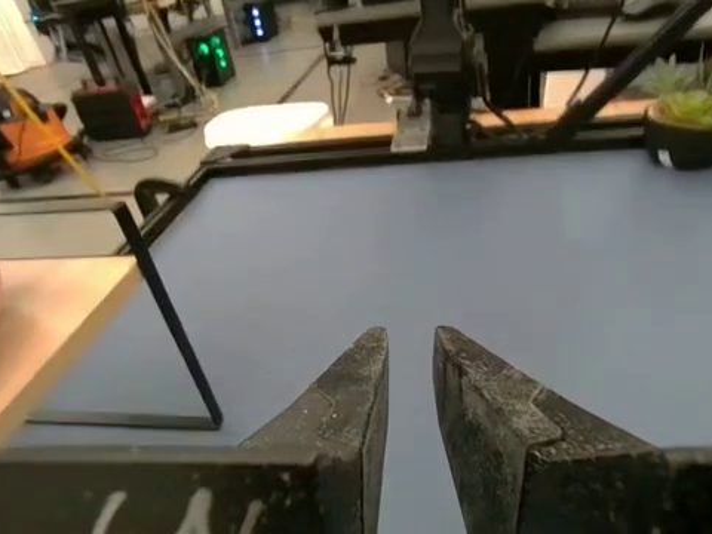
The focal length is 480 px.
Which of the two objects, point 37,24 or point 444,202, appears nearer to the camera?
point 444,202

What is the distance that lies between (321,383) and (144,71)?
18.162ft

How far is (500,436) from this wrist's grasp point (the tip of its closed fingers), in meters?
0.044

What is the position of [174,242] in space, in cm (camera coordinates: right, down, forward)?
(-22.2, -3.0, 59.5)

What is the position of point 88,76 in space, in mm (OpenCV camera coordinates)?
(-2551, -1817, 4636)

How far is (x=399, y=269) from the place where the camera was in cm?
47.4

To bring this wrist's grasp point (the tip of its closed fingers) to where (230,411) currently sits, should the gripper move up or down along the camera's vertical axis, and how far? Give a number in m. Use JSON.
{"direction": "down", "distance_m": 0.088}

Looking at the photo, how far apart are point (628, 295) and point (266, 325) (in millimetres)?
313

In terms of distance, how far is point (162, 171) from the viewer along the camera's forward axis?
3.436m

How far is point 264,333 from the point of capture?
1.405 ft

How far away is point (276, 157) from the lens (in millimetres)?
736

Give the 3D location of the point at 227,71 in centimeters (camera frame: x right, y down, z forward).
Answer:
(-135.3, -206.0, 511.6)

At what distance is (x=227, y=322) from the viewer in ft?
1.473

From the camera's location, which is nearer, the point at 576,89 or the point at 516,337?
the point at 516,337

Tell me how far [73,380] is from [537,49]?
2.926 ft

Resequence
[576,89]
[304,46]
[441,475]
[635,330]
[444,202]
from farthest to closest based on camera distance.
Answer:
[304,46], [576,89], [444,202], [635,330], [441,475]

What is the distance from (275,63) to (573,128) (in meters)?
5.307

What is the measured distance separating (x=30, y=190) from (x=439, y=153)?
370.3 centimetres

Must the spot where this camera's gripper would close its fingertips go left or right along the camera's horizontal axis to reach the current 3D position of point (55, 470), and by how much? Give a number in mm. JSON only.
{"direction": "left", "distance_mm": 35}

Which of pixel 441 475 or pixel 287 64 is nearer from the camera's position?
pixel 441 475

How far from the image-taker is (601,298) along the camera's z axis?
0.395 meters

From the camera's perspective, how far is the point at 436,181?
0.617 meters

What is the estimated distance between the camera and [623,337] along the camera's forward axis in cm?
35.6

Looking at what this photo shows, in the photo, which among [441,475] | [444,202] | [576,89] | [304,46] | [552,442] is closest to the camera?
[552,442]

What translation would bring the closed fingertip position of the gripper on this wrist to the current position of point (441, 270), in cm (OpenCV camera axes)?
(6.9, -1.7, 35.2)

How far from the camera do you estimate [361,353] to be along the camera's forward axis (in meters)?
0.089

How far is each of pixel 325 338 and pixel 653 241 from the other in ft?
1.059
